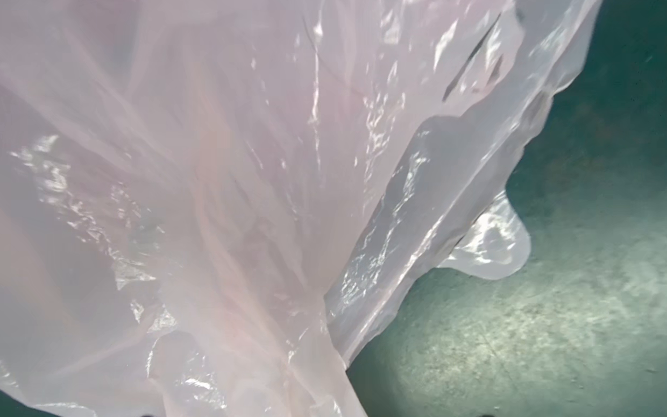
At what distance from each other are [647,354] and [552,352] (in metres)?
0.037

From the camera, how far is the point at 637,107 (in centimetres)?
15.2

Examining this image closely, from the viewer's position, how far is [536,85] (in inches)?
6.14

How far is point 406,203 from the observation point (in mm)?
173

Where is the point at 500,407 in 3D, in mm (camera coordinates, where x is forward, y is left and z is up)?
(176, -83, -93)

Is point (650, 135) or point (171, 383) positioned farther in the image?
point (171, 383)

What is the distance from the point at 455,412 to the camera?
18.1 cm

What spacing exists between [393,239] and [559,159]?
7.6 cm

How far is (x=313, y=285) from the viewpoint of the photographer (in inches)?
7.29

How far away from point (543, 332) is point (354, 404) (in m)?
0.096

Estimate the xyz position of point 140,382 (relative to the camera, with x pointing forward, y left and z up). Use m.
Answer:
(0.208, 0.118, -0.100)

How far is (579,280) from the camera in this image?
0.535 ft

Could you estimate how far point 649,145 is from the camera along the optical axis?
153 mm

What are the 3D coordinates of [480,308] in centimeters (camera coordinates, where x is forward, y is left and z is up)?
(17.3, -6.9, -4.5)

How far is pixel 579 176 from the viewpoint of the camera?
0.159 meters

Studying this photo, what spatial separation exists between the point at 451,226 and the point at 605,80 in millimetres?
79

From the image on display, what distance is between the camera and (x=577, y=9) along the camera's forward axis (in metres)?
0.151

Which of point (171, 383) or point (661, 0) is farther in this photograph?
point (171, 383)

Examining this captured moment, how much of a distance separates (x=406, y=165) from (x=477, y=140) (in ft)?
0.102

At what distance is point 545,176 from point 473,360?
0.087 m
